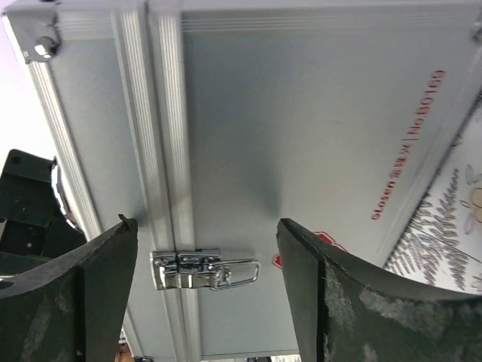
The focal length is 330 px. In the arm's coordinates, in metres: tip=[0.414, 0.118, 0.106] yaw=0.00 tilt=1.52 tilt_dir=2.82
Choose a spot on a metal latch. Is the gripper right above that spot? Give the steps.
Metal latch: pixel (184, 269)
Spot straight below the gripper: (427, 216)
Gap right in the image ≈ -0.005 m
Gap up in the image ≈ -0.034 m
Image right, in the arm's axes = (cos(yaw), sin(yaw)) = (cos(0.00), sin(0.00)) = (1.000, 0.000)
Image up, in the arm's axes = (-sin(yaw), cos(yaw)) = (0.000, 1.000)
Move = gap right · image right + gap up · image up = -0.005 · (1.000, 0.000) + (-0.034) · (0.000, 1.000) = (-0.005, -0.034) m
New position = tip + move = (0.414, 0.118) + (-0.005, -0.034) = (0.409, 0.084) m
Distance to move = √((-0.005)² + (-0.034)²) = 0.034 m
Lined up (within 0.02 m)? 0.034 ≥ 0.02, so no
